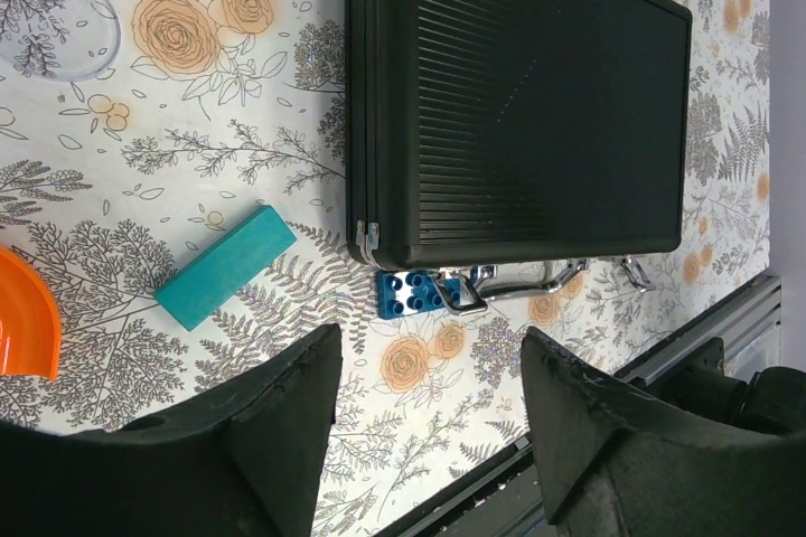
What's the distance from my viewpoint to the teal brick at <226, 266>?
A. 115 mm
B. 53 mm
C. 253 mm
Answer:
C
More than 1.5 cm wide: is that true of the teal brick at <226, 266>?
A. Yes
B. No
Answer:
A
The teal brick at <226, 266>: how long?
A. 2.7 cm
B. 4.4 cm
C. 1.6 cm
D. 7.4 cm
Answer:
D
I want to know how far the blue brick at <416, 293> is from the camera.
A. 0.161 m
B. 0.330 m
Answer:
B
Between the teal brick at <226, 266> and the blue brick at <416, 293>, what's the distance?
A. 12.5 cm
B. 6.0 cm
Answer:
A
